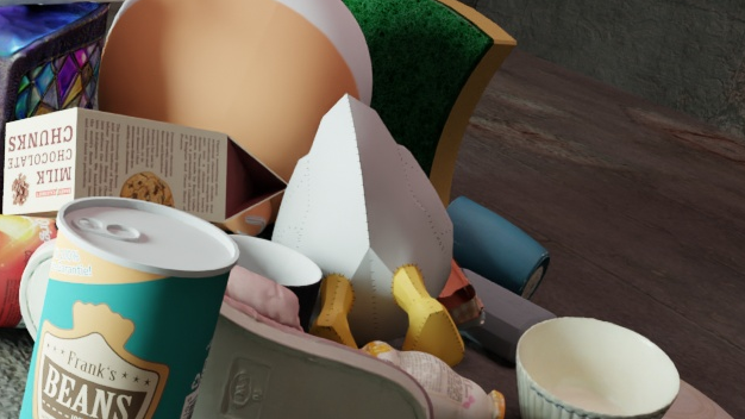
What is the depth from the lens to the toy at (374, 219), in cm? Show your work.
Edge pixels: (308, 149), (436, 306)
Actual size across the line of sight ≈ 16.2 cm
Size in pixels = √((436 − 308)² + (306 − 149)²) = 203 px
Focal length ≈ 1090 px
Depth = focal length × actual size / size in pixels = 1090 × 16.2 / 203 = 87.0 cm
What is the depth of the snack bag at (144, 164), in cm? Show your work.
Edge pixels: (3, 157), (285, 182)
Actual size across the line of sight ≈ 22.0 cm
Size in pixels = √((285 − 3)² + (182 − 157)²) = 283 px
Depth = focal length × actual size / size in pixels = 1090 × 22.0 / 283 = 84.7 cm
